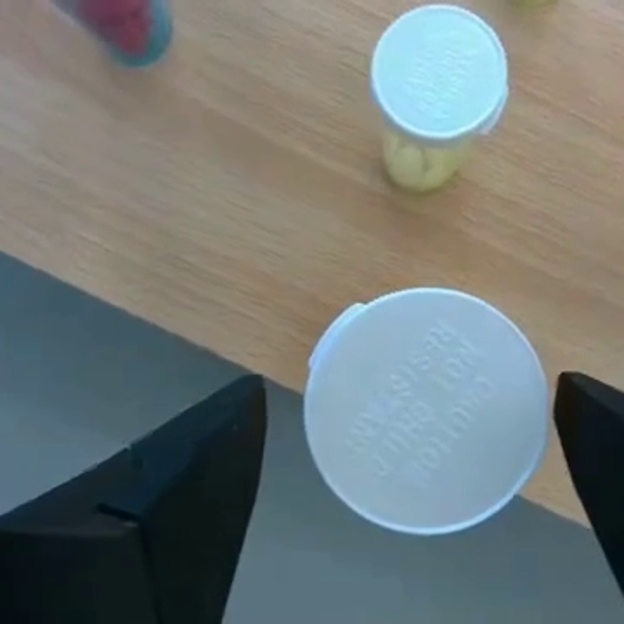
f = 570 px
If the white cap seen at 427,390 and the smaller bottle seen at 141,35 swapped places, on which side of the white cap seen at 427,390 would the smaller bottle seen at 141,35 then be in the image, left or right?
Answer: Right
Suppose the image is rotated 180 degrees. Which of the smaller bottle seen at 141,35 or the white cap seen at 427,390 would end up nearer the top edge?
Answer: The white cap
If a laser pointer's dot moved from the smaller bottle seen at 141,35 to the white cap seen at 427,390 on a screen displaying this picture, would it travel left or right?
Answer: Right
